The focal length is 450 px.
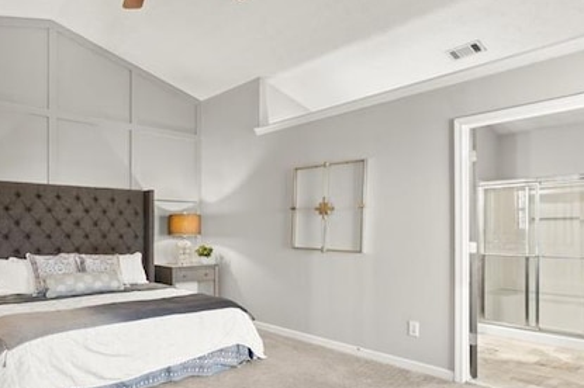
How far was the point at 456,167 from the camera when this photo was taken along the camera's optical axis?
3.64 metres

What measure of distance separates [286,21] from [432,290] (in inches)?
103

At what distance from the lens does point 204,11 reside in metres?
4.16

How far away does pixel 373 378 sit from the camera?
3491 mm

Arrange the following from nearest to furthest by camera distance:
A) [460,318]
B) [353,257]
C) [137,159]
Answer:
[460,318]
[353,257]
[137,159]

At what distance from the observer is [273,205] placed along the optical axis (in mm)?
5036

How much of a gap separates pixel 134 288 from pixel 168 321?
1.12 meters

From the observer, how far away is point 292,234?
482 cm

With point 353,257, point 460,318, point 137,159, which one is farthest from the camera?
point 137,159

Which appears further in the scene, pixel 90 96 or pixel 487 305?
pixel 487 305

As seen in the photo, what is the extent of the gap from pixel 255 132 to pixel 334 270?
1.88 metres

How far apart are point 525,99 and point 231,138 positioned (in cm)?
316

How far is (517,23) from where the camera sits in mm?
3621

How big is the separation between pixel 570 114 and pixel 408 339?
3.28 metres

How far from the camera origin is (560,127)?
228 inches

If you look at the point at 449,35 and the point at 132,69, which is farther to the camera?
the point at 132,69

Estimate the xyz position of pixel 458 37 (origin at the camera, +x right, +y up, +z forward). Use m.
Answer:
(1.31, 1.25, 3.93)

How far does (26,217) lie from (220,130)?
2.52 metres

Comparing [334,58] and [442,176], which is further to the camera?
[334,58]

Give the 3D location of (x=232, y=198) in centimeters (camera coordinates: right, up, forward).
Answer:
(-74, -7, 548)

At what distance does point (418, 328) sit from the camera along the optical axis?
377 cm

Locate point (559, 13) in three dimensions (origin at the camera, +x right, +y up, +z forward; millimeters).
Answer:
(1807, 1230, 3463)

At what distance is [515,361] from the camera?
4256mm
